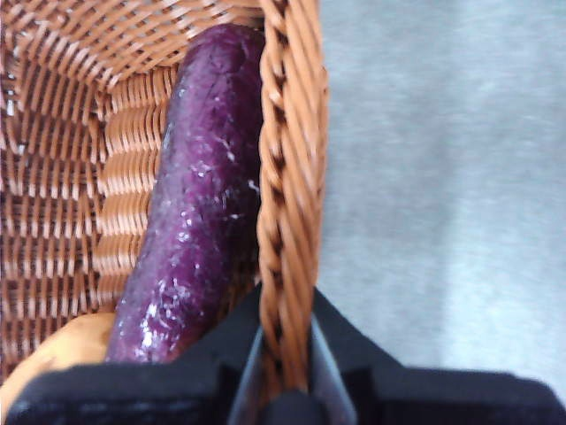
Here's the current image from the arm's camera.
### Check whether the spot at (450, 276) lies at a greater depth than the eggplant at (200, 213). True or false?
true

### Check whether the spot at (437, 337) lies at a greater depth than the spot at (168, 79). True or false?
false

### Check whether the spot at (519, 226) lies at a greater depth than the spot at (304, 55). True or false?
true

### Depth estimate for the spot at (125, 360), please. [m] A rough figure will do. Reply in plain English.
Approximately 0.12 meters.

